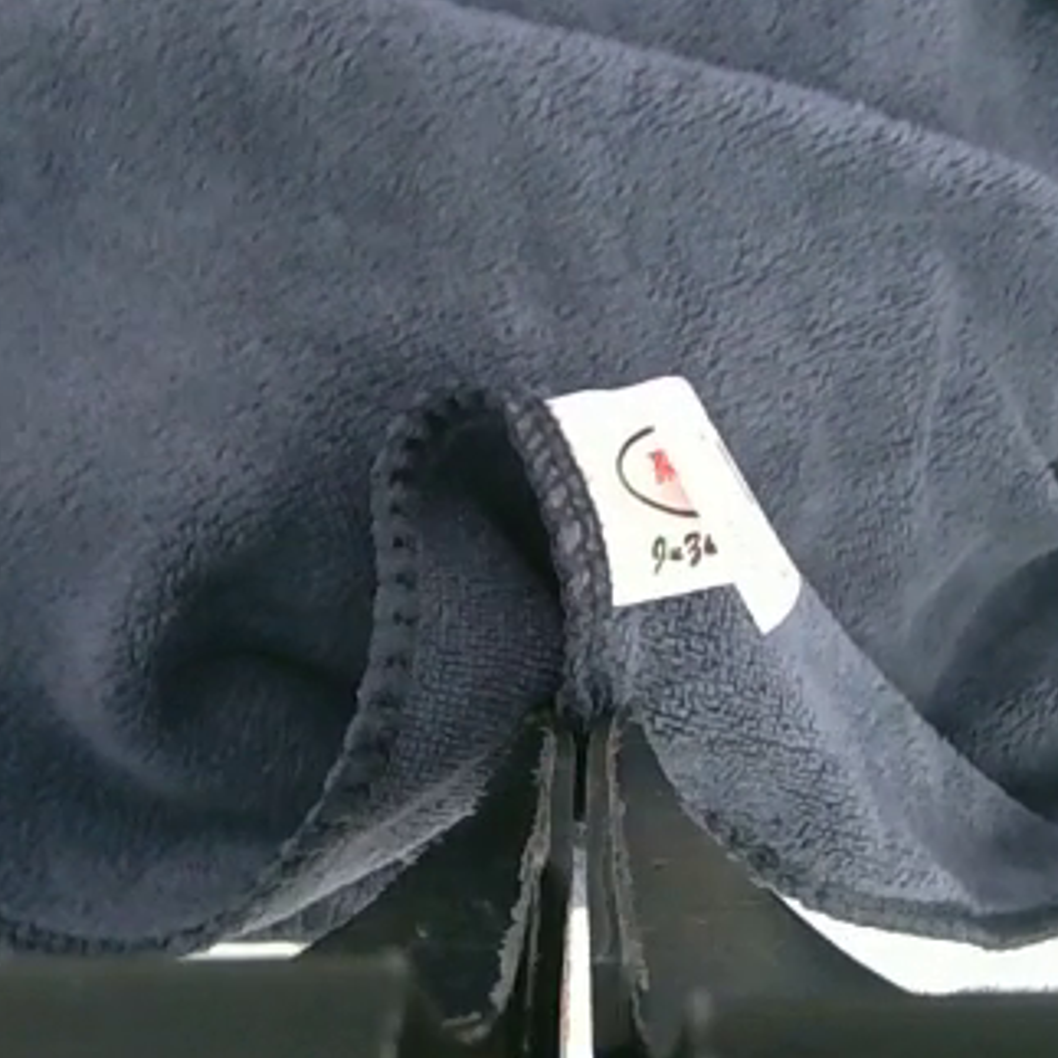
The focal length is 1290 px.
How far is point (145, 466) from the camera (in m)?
0.144
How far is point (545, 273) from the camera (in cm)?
15.9
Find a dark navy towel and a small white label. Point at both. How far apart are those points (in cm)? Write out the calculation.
Dark navy towel: pixel (63, 492), depth ≈ 14.3 cm
Small white label: pixel (682, 522), depth ≈ 14.0 cm
Gap in the image plane ≈ 6.9 cm
Depth gap = 14.3 - 14.0 = 0.3 cm
Total distance = √(gap in the image plane² + depth gap²) = √(6.9² + 0.3²) = 6.9 cm
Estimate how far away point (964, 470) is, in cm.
19.6
